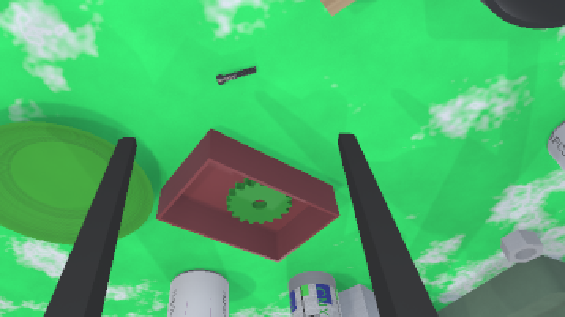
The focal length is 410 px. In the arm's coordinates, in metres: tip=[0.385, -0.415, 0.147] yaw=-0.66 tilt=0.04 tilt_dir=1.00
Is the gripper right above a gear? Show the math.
Gear: at (253, 208)
Spot straight below the gripper: (236, 16)
Offset right in the image ≈ 0.012 m
Offset up in the image ≈ -0.183 m
Image right, in the arm's axes = (cos(yaw), sin(yaw)) = (cos(-0.66), sin(-0.66)) = (0.790, -0.613)
Image up, in the arm's axes = (-sin(yaw), cos(yaw)) = (0.613, 0.790)
Move = offset right × image right + offset up × image up = 0.012 × (0.790, -0.613) + (-0.183) × (0.613, 0.790) = (-0.103, -0.152) m
Goal = tip + move = (0.385, -0.415) + (-0.103, -0.152) = (0.282, -0.567) m
Distance to move = √((-0.103)² + (-0.152)²) = 0.184 m
Lined up (within 0.02 m)? 0.184 ≥ 0.02, so no
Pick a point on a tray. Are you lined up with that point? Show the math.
Tray: at (217, 185)
Spot straight below the gripper: (236, 16)
Offset right in the image ≈ -0.019 m
Offset up in the image ≈ -0.159 m
Image right, in the arm's axes = (cos(yaw), sin(yaw)) = (cos(-0.66), sin(-0.66)) = (0.790, -0.613)
Image up, in the arm's axes = (-sin(yaw), cos(yaw)) = (0.613, 0.790)
Move = offset right × image right + offset up × image up = -0.019 × (0.790, -0.613) + (-0.159) × (0.613, 0.790) = (-0.112, -0.114) m
Goal = tip + move = (0.385, -0.415) + (-0.112, -0.114) = (0.273, -0.529) m
Distance to move = √((-0.112)² + (-0.114)²) = 0.160 m
Lined up (within 0.02 m)? 0.160 ≥ 0.02, so no
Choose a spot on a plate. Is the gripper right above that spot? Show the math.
Plate: at (44, 180)
Spot straight below the gripper: (236, 16)
Offset right in the image ≈ -0.166 m
Offset up in the image ≈ -0.148 m
Image right, in the arm's axes = (cos(yaw), sin(yaw)) = (cos(-0.66), sin(-0.66)) = (0.790, -0.613)
Image up, in the arm's axes = (-sin(yaw), cos(yaw)) = (0.613, 0.790)
Move = offset right × image right + offset up × image up = -0.166 × (0.790, -0.613) + (-0.148) × (0.613, 0.790) = (-0.222, -0.015) m
Goal = tip + move = (0.385, -0.415) + (-0.222, -0.015) = (0.163, -0.430) m
Distance to move = √((-0.222)² + (-0.015)²) = 0.223 m
Lined up (within 0.02 m)? 0.223 ≥ 0.02, so no
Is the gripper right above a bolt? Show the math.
Bolt: at (235, 74)
Spot straight below the gripper: (236, 16)
Offset right in the image ≈ -0.001 m
Offset up in the image ≈ -0.041 m
Image right, in the arm's axes = (cos(yaw), sin(yaw)) = (cos(-0.66), sin(-0.66)) = (0.790, -0.613)
Image up, in the arm's axes = (-sin(yaw), cos(yaw)) = (0.613, 0.790)
Move = offset right × image right + offset up × image up = -0.001 × (0.790, -0.613) + (-0.041) × (0.613, 0.790) = (-0.026, -0.032) m
Goal = tip + move = (0.385, -0.415) + (-0.026, -0.032) = (0.359, -0.447) m
Distance to move = √((-0.026)² + (-0.032)²) = 0.041 m
Lined up (within 0.02 m)? 0.041 ≥ 0.02, so no
